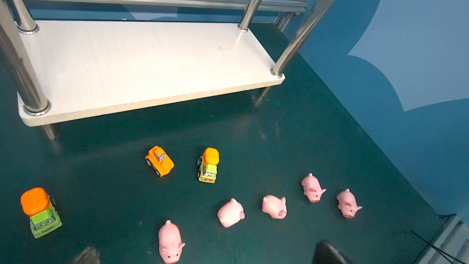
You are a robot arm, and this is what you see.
<question>The orange car to the right of fingertips? (Y/N)</question>
<answer>N.</answer>
<question>Does the hand show up to the left of the small pink plastic pig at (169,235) in the frame? (Y/N)</question>
<answer>N.</answer>
